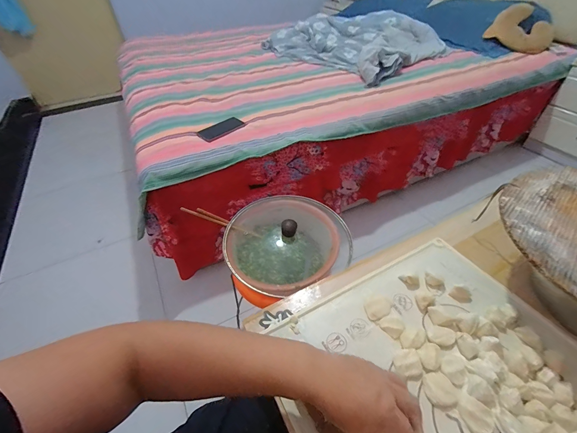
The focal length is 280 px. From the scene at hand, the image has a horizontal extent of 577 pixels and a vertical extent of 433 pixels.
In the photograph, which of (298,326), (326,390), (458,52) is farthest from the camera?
(458,52)

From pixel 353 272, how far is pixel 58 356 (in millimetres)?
414

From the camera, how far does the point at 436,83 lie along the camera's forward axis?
122.9 cm

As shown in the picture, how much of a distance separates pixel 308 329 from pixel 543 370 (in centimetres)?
31.0

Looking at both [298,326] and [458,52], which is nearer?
[298,326]

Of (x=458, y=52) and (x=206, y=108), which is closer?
(x=206, y=108)

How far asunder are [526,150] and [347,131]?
4.415 ft

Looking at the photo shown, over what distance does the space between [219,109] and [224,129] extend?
143 mm

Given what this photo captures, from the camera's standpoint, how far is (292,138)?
37.90 inches

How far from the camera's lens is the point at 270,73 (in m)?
1.372

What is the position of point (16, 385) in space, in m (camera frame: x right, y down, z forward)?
(-0.204, 0.127, 0.206)

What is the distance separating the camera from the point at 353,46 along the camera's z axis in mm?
1501

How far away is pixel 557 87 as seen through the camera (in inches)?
58.83

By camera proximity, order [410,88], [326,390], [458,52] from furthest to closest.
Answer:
1. [458,52]
2. [410,88]
3. [326,390]

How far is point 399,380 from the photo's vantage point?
33.3 centimetres

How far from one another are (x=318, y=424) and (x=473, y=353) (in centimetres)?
23.5

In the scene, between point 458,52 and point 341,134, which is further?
point 458,52

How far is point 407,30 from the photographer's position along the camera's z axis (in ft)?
5.206

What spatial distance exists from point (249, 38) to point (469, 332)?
77.57 inches

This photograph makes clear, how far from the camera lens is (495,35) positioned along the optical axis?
1508mm

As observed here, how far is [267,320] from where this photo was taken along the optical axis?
447 millimetres

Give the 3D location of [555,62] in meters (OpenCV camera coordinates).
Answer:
(1.340, -0.776, 1.419)

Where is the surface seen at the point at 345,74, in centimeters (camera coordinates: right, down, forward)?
(27.0, -67.4, 131.8)
